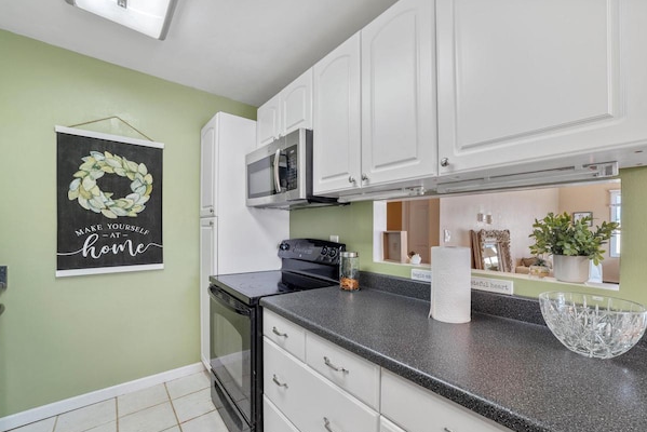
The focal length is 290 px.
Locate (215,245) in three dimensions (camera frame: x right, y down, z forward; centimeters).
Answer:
(-82, 23, 219)

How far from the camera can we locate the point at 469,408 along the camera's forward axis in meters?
0.64

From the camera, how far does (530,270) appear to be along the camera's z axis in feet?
4.02

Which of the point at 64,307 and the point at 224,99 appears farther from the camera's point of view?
the point at 224,99

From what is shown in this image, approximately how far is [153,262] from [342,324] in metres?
1.83

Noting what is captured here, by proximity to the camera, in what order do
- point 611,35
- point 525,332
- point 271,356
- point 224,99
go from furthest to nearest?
point 224,99 > point 271,356 > point 525,332 > point 611,35

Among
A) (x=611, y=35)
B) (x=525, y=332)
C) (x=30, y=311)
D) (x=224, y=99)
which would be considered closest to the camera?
(x=611, y=35)

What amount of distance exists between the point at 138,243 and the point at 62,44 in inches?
55.6

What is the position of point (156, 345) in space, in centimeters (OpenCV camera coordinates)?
(-133, 103, 229)

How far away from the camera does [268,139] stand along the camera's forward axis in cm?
214

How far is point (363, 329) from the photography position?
1.04 meters

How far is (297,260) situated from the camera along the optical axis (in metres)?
2.29

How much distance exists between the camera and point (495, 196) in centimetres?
155

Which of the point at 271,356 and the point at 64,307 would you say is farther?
the point at 64,307

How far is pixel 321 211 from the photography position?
7.27 ft

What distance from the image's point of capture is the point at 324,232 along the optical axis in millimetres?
2169

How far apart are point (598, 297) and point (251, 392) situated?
1.54 metres

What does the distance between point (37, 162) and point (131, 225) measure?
0.65 m

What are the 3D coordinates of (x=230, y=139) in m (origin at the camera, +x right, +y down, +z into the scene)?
(-0.73, -0.60, 2.28)

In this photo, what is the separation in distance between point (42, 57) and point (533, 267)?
10.2 ft

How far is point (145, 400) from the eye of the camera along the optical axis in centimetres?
208

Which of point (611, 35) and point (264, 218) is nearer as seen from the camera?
point (611, 35)

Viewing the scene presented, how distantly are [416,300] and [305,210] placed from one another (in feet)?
4.06
